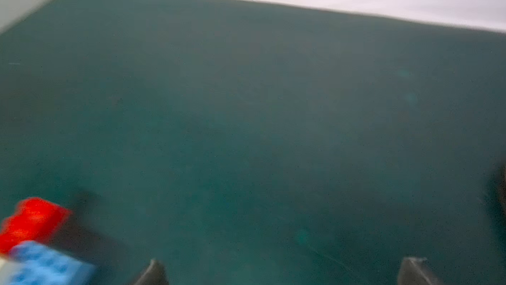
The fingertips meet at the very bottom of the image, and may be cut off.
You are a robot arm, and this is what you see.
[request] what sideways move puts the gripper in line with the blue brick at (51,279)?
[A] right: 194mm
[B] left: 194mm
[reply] B
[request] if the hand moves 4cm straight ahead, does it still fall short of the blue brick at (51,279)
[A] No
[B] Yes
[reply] B
